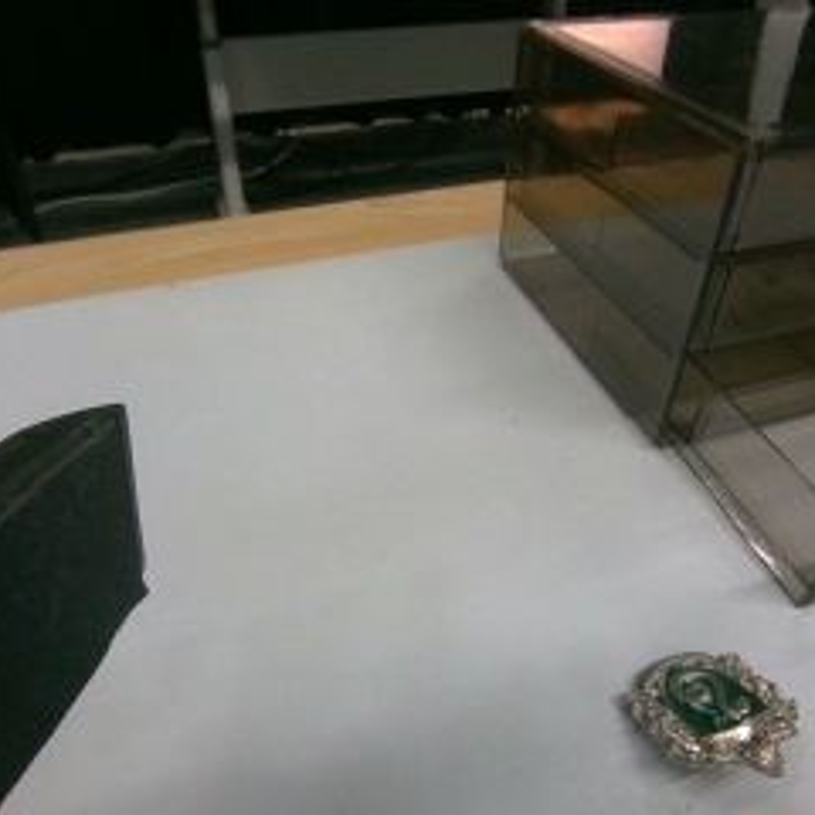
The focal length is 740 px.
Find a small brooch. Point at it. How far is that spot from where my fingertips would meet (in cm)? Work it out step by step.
Where the fingertips would meet: pixel (491, 456), depth ≈ 11.4 cm
Small brooch: pixel (714, 714), depth ≈ 17.0 cm
Forward = object depth − fingertip depth = 17.0 − 11.4 = 5.6 cm
Right of the fingertips ≈ 5.7 cm
Down from the fingertips ≈ 6.4 cm
Straight-line distance = √(forward² + right² + down²) = √(5.6² + 5.7² + 6.4²) = 10.2 cm
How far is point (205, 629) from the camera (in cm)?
19.5
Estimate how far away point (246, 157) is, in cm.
195.7
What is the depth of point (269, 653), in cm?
19.0
